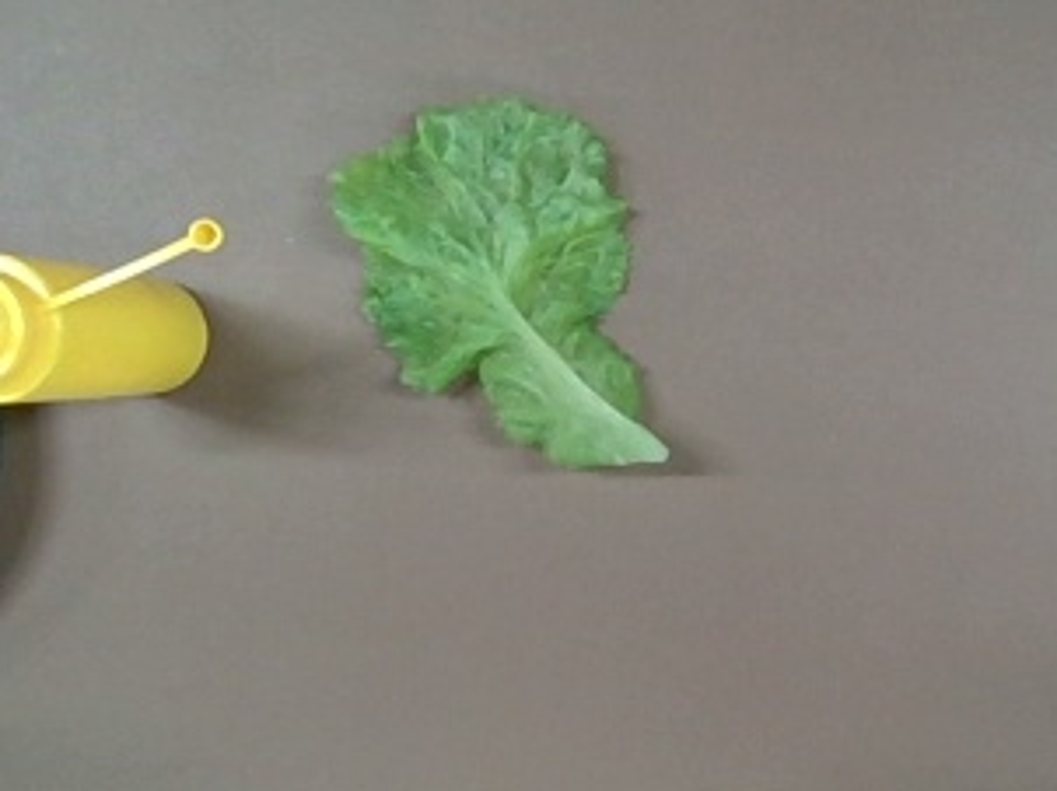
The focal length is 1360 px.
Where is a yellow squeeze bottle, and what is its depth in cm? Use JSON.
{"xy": [15, 330], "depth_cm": 41.4}
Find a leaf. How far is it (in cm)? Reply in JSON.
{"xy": [481, 218], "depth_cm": 54.5}
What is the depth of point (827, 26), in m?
0.556
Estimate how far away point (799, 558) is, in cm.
56.7
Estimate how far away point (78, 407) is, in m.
0.564
